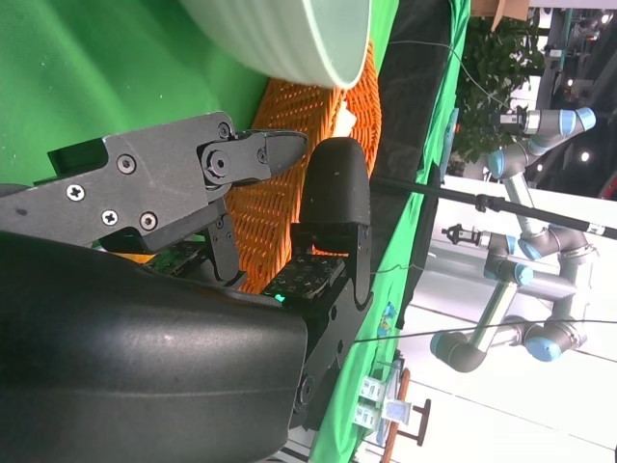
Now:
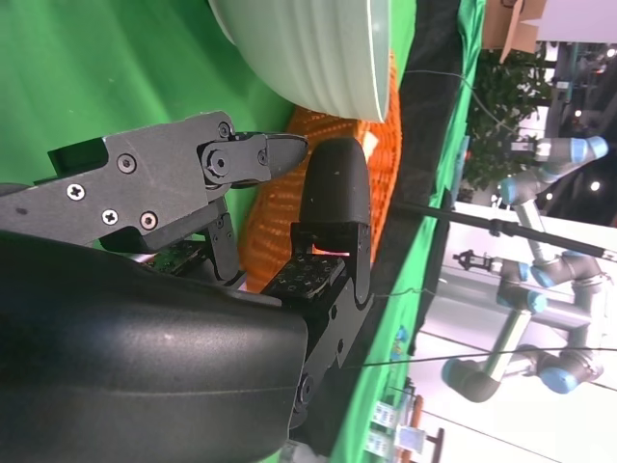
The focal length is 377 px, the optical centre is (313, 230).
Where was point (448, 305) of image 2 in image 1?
[436, 278]
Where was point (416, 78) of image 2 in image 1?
[402, 49]
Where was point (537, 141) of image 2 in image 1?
[526, 113]
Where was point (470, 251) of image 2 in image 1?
[459, 225]
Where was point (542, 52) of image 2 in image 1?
[535, 19]
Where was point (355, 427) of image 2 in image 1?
[343, 402]
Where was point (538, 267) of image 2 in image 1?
[525, 240]
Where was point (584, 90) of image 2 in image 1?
[577, 58]
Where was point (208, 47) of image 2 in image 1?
[161, 23]
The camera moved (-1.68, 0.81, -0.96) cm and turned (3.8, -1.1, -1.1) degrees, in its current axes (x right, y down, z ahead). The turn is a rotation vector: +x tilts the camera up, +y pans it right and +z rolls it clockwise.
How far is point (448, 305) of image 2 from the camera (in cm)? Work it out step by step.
In image 1: (436, 278)
Lens distortion: small
Corrected for the turn = (436, 278) rotated by (-3.8, 1.1, 1.1) degrees = (444, 307)
Shift in x = 444 − 448 = -4 px, too small to triangulate
Depth ≈ 184.6 cm
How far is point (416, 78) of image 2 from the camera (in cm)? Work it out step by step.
In image 1: (402, 49)
Lens distortion: small
Corrected for the turn = (402, 49) rotated by (-3.8, 1.1, 1.1) degrees = (410, 80)
Shift in x = 410 − 416 = -6 px, too small to triangulate
Depth ≈ 109.4 cm
